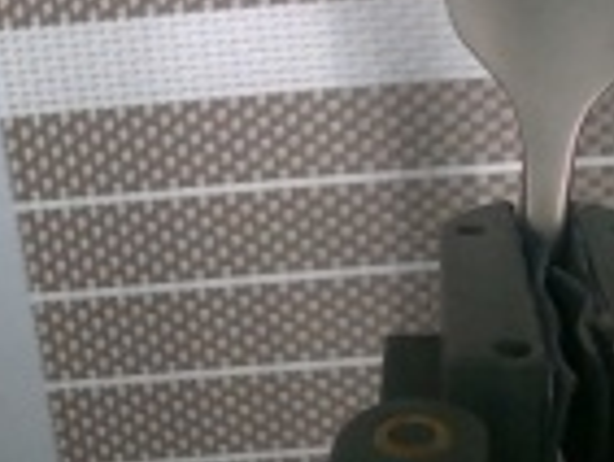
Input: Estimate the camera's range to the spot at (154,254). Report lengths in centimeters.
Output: 13.5 cm.
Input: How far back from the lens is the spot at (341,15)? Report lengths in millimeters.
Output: 125 mm.
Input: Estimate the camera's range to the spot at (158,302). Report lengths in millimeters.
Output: 137 mm.
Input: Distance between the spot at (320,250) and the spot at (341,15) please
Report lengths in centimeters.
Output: 3.2 cm.
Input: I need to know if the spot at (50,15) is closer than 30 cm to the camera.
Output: Yes.
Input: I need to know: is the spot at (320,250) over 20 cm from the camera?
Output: No.
